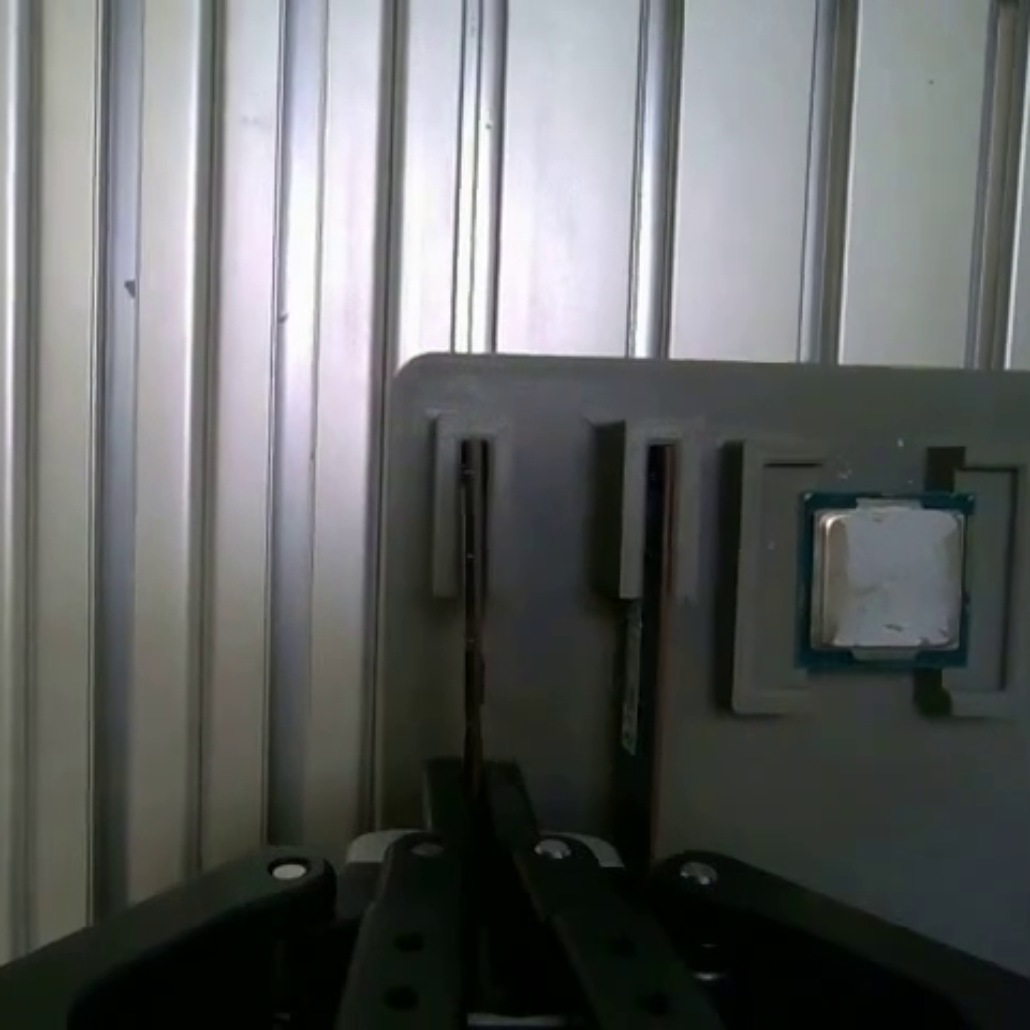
What's the distance from my viewpoint to the square silver processor chip @ (889, 595)? I need it in meters. No need to be exact. 0.17 meters.
I'd like to know the width of the square silver processor chip @ (889, 595). I need it in meters. No need to be exact. 0.03 meters.
